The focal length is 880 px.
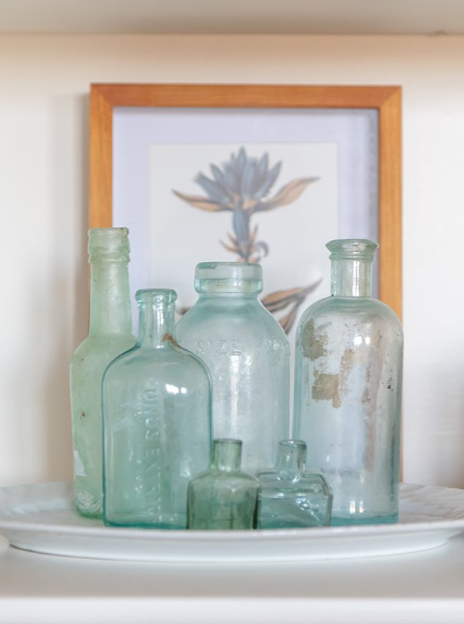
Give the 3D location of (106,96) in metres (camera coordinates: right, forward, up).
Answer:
(-0.12, 0.85, 0.21)

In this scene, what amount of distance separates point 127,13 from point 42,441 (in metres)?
0.42

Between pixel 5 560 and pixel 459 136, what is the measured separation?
59 cm

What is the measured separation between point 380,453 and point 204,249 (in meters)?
0.29

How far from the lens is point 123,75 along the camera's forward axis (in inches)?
34.6

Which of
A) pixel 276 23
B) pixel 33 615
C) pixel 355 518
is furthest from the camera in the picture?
pixel 276 23

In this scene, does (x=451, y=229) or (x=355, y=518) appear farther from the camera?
(x=451, y=229)

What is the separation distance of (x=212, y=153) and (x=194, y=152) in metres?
0.02

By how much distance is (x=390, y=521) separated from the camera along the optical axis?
65 centimetres

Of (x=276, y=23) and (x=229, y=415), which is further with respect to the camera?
(x=276, y=23)

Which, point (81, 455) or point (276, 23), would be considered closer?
point (81, 455)

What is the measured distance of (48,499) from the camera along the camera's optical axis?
738 mm

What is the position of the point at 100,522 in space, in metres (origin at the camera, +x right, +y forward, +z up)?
(-0.10, 0.67, -0.16)

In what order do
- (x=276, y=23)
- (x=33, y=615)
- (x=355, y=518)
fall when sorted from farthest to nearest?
(x=276, y=23) → (x=355, y=518) → (x=33, y=615)

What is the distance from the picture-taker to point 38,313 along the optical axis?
0.88 meters

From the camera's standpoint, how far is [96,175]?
33.3 inches

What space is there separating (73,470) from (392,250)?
36cm

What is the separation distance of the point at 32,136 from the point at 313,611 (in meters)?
0.58

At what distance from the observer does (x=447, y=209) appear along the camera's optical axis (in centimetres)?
89

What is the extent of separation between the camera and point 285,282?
858 mm

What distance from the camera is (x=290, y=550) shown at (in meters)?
0.58

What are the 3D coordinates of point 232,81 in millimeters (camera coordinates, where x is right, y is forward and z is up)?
(1, 882, 230)

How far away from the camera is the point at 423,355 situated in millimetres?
885
